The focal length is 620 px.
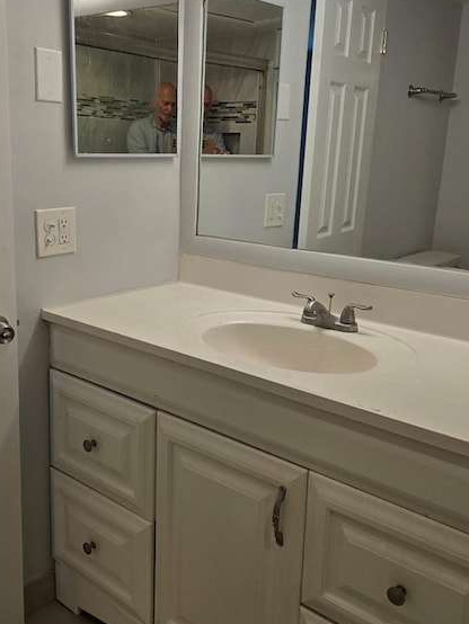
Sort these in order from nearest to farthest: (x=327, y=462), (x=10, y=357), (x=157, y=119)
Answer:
(x=327, y=462) → (x=10, y=357) → (x=157, y=119)

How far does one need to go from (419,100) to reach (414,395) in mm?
719

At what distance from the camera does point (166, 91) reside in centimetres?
175

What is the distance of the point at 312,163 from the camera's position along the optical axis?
1677mm

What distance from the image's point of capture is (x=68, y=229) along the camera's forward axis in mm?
1596

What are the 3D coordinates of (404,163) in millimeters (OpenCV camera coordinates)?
(401, -353, 1506)

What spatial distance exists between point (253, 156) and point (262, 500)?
97cm

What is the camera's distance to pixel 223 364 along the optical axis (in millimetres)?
1245

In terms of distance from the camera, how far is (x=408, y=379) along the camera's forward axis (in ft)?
4.00

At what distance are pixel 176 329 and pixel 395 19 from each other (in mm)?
880

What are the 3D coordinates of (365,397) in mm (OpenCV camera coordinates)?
(227, 147, 1112)

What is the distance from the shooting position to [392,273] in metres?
1.53

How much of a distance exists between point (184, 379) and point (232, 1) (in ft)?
3.51

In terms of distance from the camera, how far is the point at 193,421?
1.35 m

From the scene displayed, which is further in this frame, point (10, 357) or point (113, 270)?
point (113, 270)

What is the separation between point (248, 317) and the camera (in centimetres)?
163

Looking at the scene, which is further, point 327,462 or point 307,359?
point 307,359

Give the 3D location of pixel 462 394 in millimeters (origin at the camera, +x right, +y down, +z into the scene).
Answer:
(405, 147, 1151)

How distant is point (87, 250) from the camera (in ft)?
5.46

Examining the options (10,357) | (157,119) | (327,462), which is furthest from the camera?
(157,119)

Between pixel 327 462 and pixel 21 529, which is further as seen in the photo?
pixel 21 529

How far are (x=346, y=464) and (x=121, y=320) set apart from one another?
0.67m

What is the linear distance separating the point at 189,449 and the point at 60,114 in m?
0.88
